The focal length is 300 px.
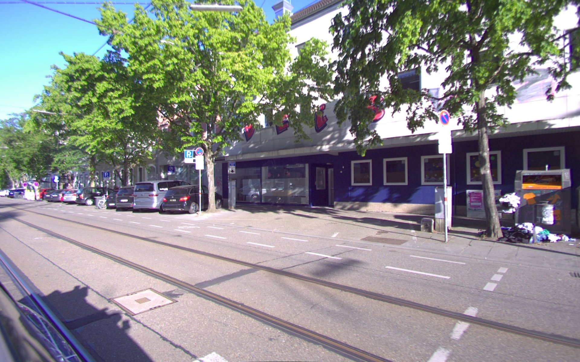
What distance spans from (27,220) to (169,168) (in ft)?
46.2

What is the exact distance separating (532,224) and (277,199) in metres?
13.8

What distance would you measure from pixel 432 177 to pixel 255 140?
1179 centimetres

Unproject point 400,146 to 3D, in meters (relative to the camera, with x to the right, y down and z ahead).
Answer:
(5.29, -1.52, 13.86)

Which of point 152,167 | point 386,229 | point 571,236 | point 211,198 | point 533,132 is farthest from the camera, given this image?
point 152,167

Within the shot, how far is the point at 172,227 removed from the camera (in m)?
11.8

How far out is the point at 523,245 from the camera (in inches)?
284

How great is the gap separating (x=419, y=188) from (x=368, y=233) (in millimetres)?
5559

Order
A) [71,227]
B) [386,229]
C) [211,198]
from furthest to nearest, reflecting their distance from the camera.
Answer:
[211,198] → [71,227] → [386,229]

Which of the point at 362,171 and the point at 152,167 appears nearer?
the point at 362,171

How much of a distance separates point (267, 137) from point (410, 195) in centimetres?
1005

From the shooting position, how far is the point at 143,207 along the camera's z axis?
17763mm

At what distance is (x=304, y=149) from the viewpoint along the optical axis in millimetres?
16151

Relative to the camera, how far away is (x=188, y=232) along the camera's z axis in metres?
10.7

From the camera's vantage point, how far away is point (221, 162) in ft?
69.8

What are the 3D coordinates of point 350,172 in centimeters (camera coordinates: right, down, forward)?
(349, -39, 1622)

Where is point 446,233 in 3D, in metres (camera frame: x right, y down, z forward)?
(4.82, 1.57, 9.01)

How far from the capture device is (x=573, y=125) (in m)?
9.34

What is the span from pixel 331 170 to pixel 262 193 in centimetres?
503

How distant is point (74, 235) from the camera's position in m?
9.95

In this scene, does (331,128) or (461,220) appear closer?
(461,220)

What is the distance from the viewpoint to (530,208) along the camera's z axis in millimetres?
8458

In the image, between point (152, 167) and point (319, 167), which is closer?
point (319, 167)
